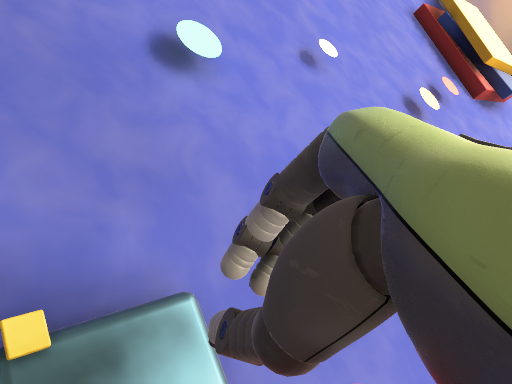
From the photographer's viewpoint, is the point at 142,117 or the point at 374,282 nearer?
the point at 374,282

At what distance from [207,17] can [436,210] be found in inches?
15.68

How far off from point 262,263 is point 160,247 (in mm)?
89

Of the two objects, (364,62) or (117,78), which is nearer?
(117,78)

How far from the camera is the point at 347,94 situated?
19.60 inches

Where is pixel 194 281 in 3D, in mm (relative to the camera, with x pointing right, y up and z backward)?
(-39, -56, -257)

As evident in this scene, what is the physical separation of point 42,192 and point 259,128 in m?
0.195

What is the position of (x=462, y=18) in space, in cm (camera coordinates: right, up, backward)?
(38.7, 32.5, -76.8)

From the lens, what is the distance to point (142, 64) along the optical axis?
0.330m

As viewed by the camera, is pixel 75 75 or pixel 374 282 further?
pixel 75 75

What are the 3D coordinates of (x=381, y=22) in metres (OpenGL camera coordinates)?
(0.214, 0.290, -0.700)

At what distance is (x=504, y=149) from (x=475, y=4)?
105.9cm

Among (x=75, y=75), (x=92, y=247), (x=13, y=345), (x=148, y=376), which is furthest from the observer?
(x=75, y=75)

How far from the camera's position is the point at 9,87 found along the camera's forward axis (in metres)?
0.255

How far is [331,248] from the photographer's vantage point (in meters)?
0.090

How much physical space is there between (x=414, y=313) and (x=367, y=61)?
56.7 centimetres

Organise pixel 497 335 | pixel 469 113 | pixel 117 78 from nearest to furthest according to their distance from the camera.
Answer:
pixel 497 335 < pixel 117 78 < pixel 469 113

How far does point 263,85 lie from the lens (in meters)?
0.409

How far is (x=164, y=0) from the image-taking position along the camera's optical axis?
1.282 feet

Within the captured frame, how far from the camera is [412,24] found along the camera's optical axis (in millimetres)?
793

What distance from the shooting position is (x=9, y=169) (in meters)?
0.230

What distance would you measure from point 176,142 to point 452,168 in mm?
255

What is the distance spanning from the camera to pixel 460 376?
0.063m
